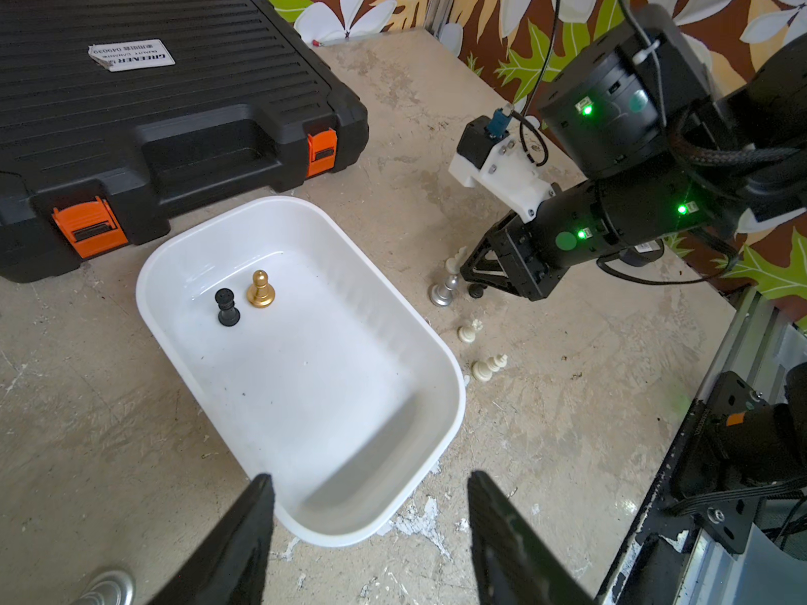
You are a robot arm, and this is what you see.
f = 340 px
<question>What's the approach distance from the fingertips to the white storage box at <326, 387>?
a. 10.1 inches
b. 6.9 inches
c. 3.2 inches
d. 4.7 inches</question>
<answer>b</answer>
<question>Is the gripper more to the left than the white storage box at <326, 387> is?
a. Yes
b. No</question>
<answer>b</answer>
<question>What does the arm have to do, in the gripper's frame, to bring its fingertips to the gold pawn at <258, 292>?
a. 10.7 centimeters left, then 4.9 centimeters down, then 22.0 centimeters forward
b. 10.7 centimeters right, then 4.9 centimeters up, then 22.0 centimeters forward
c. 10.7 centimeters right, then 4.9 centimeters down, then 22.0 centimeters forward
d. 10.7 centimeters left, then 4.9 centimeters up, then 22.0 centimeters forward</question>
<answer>a</answer>
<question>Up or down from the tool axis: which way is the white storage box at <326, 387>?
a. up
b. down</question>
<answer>b</answer>
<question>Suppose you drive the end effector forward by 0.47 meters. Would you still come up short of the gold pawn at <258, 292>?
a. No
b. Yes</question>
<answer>a</answer>
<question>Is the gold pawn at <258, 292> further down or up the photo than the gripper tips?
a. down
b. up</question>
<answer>b</answer>
